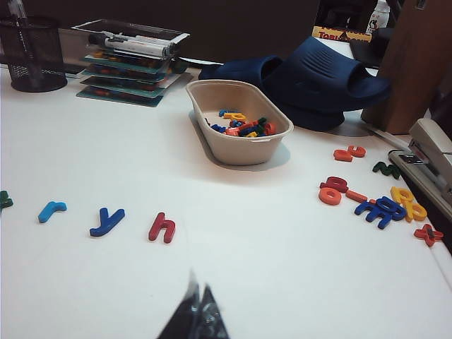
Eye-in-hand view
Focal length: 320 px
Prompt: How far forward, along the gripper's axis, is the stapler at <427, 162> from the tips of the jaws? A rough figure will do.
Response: That'd be 29 cm.

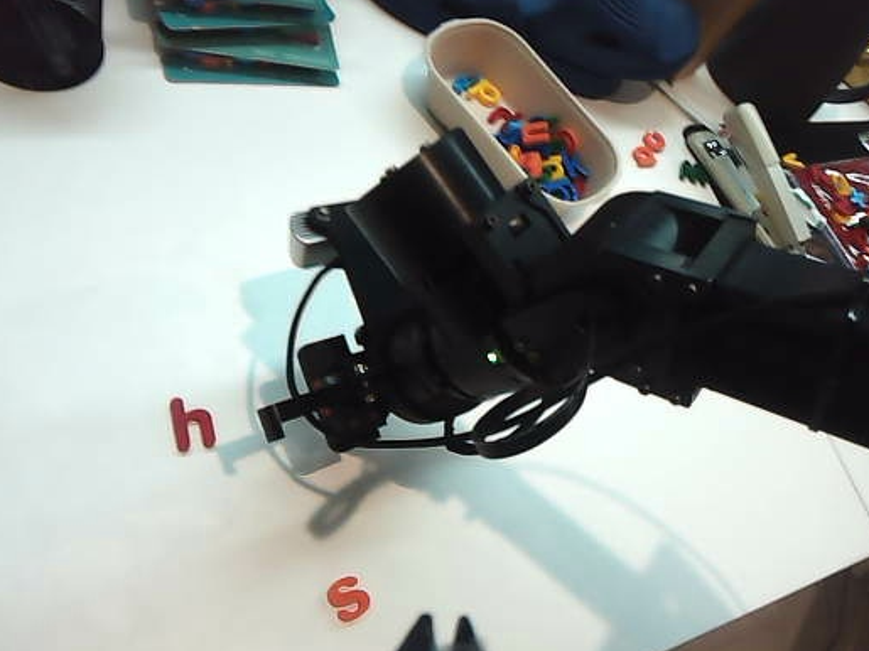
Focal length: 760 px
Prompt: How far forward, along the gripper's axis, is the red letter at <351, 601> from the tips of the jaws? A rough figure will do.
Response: That'd be 24 cm.

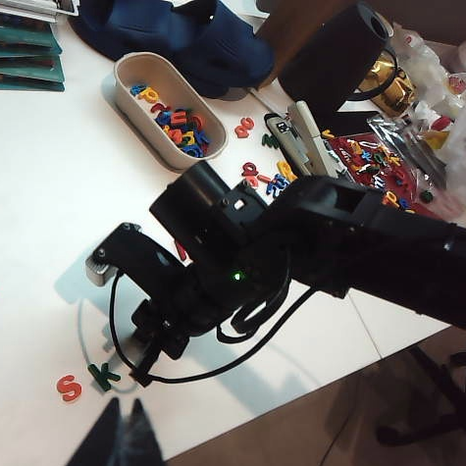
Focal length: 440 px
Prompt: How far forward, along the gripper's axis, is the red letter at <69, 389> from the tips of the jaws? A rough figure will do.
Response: That'd be 24 cm.

